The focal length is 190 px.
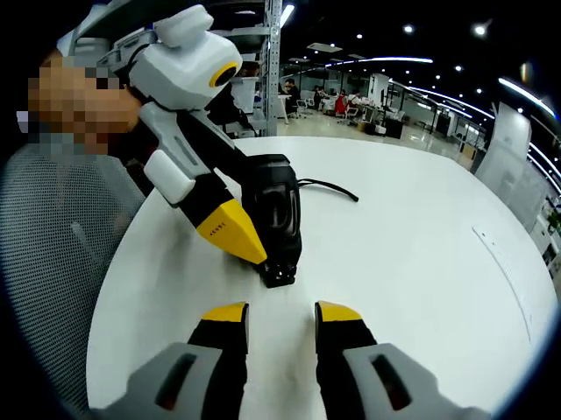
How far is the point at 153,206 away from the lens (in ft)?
0.758

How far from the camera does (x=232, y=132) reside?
92.8cm

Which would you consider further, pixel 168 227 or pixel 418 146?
pixel 418 146

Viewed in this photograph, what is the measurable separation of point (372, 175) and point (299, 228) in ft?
0.869

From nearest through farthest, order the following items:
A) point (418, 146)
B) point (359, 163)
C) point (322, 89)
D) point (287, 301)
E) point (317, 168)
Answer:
point (287, 301), point (317, 168), point (359, 163), point (418, 146), point (322, 89)

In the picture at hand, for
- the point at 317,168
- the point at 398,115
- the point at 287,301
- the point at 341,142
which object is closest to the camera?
the point at 287,301

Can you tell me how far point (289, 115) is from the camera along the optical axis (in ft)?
14.275

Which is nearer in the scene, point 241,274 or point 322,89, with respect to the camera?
point 241,274

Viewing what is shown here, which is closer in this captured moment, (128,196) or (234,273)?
(234,273)

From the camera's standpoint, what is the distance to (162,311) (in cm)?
11.9

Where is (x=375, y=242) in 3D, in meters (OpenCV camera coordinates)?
(0.105, 0.031, 0.195)

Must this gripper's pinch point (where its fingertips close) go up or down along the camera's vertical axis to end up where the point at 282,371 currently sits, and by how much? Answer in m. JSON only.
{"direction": "down", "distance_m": 0.046}

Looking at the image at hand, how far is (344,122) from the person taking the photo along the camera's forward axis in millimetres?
4311

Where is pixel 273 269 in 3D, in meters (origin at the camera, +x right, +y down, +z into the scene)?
(-0.009, 0.044, 0.149)

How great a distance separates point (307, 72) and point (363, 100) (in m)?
2.331

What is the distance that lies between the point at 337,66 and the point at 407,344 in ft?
22.986

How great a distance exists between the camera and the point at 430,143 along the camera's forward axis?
3.657 m

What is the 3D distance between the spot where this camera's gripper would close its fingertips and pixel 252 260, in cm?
4.2

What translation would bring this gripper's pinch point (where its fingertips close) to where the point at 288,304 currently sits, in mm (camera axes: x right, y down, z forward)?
(0, 10, 14)

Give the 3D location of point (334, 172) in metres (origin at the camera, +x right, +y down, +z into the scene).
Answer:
(0.092, -0.081, 0.328)

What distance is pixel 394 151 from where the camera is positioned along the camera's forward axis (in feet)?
1.655

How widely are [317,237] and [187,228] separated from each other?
153 mm

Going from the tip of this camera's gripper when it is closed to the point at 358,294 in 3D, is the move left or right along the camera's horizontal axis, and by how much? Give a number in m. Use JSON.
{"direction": "right", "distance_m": 0.062}

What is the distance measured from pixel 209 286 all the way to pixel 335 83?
22.490 feet

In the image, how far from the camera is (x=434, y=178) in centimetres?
37.4

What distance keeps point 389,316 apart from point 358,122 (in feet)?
15.786

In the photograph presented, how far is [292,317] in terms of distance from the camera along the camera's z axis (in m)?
0.130
